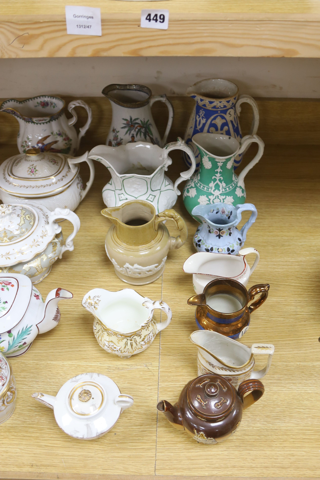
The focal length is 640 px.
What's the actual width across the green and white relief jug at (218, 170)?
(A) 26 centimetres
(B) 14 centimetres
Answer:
B
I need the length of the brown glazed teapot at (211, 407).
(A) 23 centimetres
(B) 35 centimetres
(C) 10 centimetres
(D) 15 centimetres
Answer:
D
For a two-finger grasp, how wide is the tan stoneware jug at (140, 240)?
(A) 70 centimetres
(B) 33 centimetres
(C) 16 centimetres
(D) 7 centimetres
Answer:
C
